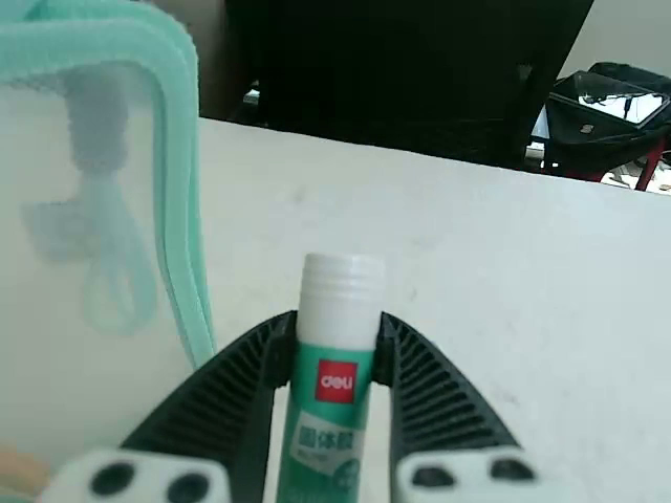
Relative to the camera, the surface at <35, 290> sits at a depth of 0.32 meters.
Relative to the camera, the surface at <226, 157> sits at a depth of 0.46 meters.
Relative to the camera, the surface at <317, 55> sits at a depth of 0.63 meters.
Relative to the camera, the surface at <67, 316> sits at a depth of 0.30 meters.
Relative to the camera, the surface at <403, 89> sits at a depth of 0.63 meters.
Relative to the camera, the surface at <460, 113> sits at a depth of 0.66 meters.
